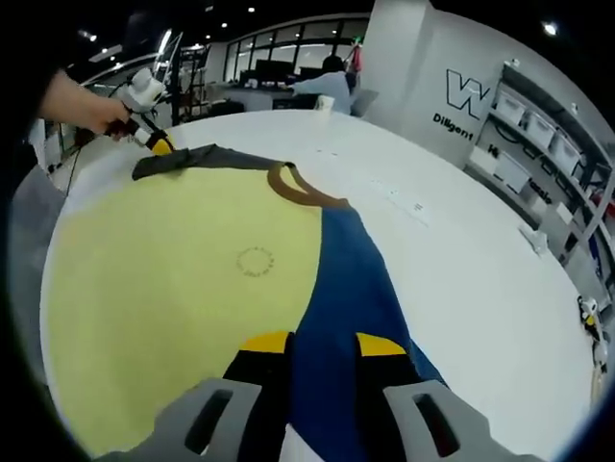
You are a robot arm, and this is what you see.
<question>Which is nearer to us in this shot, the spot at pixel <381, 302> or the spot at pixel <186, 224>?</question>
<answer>The spot at pixel <381, 302></answer>
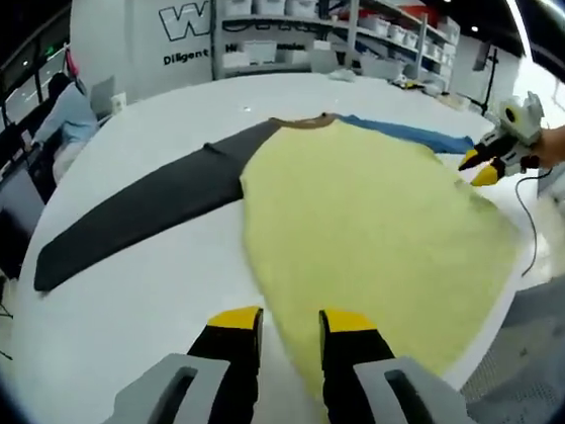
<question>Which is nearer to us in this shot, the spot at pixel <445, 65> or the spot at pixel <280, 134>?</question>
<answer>The spot at pixel <280, 134></answer>
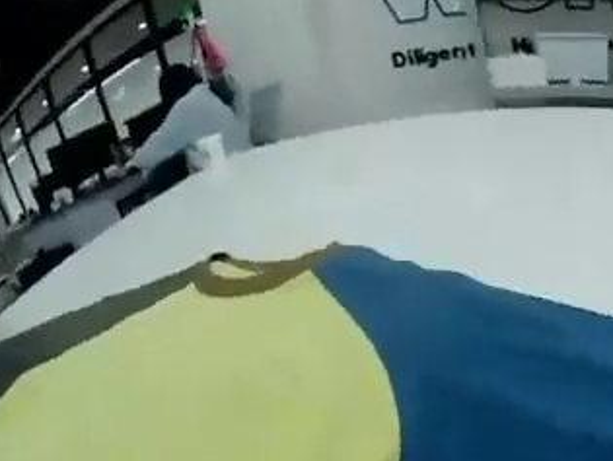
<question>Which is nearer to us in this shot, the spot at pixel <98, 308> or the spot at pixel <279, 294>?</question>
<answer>The spot at pixel <279, 294></answer>
